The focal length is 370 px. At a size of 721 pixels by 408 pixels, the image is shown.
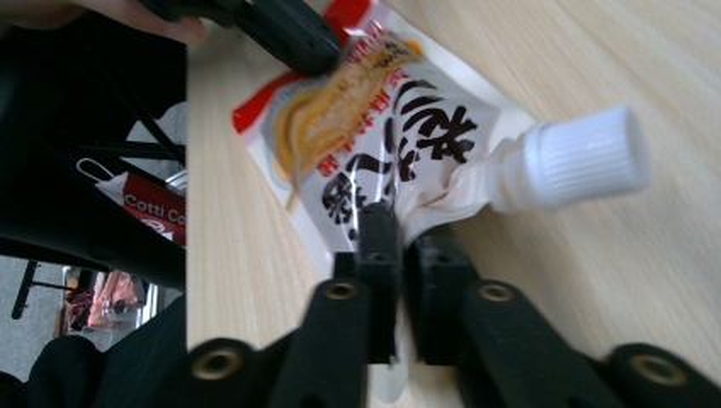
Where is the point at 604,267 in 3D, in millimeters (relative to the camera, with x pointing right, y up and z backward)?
(67, -18, -101)

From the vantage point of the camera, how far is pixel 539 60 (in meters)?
0.135

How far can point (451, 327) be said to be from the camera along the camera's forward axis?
0.075m

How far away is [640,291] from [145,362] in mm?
248

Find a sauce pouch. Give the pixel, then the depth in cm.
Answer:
(374,128), 12.4 cm

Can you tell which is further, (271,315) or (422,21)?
(422,21)

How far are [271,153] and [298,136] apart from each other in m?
0.017

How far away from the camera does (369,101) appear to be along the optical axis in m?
0.134

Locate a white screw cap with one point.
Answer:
[585, 157]

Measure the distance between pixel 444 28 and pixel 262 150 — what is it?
99 mm

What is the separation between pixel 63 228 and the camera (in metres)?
0.273

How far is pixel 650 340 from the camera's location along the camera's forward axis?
90 mm

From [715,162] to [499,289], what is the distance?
0.081 metres

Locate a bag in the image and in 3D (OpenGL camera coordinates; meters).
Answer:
(147,208), at (-0.566, -0.012, -0.977)

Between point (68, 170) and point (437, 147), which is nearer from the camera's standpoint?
point (437, 147)

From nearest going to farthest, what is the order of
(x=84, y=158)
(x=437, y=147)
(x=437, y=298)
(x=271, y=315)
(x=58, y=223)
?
1. (x=437, y=298)
2. (x=437, y=147)
3. (x=271, y=315)
4. (x=58, y=223)
5. (x=84, y=158)

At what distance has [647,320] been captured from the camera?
0.303ft

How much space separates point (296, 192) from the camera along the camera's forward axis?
6.09 inches

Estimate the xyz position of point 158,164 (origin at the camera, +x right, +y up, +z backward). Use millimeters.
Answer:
(-678, 134, -1242)

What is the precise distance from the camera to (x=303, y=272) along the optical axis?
0.468 ft
